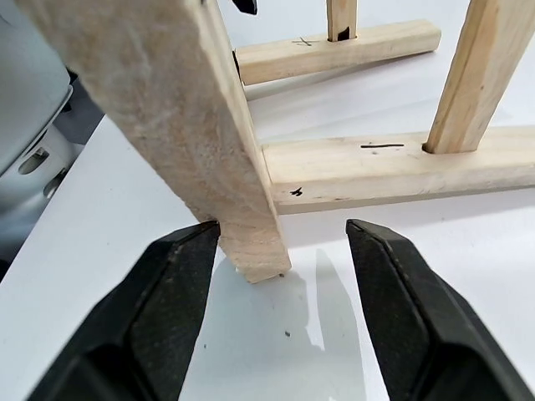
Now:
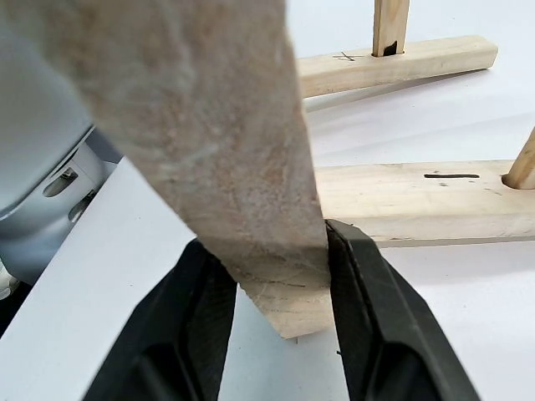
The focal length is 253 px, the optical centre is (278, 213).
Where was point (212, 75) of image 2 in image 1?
[162, 69]
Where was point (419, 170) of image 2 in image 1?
[357, 142]
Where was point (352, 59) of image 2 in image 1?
[309, 44]
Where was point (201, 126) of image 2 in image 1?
[158, 100]
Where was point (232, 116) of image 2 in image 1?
[178, 94]
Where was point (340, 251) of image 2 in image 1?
on the gripper
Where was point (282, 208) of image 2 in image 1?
[221, 157]
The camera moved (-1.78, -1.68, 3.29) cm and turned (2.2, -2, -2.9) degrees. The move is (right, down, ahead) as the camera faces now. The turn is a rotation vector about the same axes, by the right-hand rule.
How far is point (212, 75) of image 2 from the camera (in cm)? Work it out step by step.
In image 1: (162, 69)
Lens distortion: small
Without the rotation = (162, 69) rotated by (-2.2, 2, 2.9) degrees = (182, 78)
Parallax in x = 182 - 212 = -30 px
Pixels from centre = 182 - 278 = -96 px
Depth = (focal length * move right - pixels from centre * move ahead) / parallax = (253 * (-1.78) - (-96) * 3.29) / (-30) = (-450.34 - (-315.84)) / (-30) = -134.5 / (-30) = 4.5 cm
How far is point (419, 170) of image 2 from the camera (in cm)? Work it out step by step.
In image 1: (357, 142)
Lens distortion: small
Without the rotation = (357, 142) rotated by (-2.2, 2, 2.9) degrees = (369, 156)
Parallax in x = 369 - 419 = -50 px
Pixels from centre = 369 - 278 = 91 px
Depth = (focal length * move right - pixels from centre * move ahead) / parallax = (253 * (-1.78) - 91 * 3.29) / (-50) = (-450.34 - 299.39) / (-50) = -749.73 / (-50) = 15.0 cm
